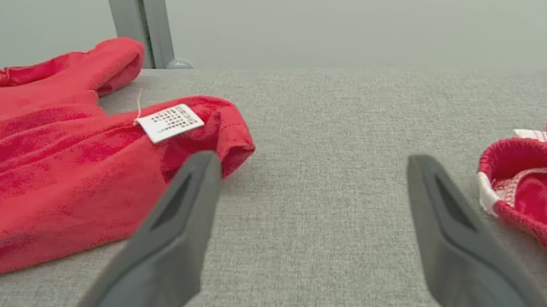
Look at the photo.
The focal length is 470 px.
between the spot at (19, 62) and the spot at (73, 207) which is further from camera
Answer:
The spot at (19, 62) is further away.
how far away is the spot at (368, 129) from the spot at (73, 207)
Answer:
My estimate is 18.3 centimeters.
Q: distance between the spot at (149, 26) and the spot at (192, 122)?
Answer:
About 50.3 centimeters.
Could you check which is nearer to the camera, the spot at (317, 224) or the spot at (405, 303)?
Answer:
Pretty sure it's the spot at (405, 303).
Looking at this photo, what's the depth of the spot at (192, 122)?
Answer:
It's 23.2 centimeters away.
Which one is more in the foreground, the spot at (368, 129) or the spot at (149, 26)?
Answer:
Closer: the spot at (368, 129)
